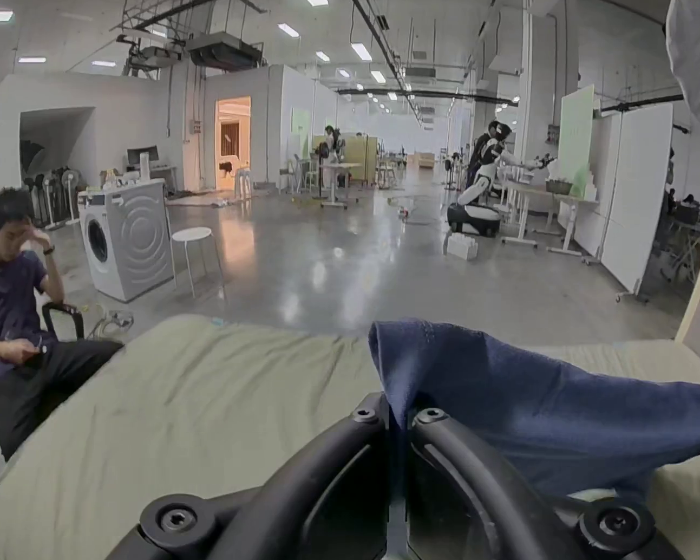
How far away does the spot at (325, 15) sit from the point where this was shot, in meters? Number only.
5.027

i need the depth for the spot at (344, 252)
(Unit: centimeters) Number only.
318.5

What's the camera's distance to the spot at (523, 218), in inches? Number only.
140.9

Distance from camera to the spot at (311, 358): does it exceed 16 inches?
Yes.

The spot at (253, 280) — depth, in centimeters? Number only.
253.4

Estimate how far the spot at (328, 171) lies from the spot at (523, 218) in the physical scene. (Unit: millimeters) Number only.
3733

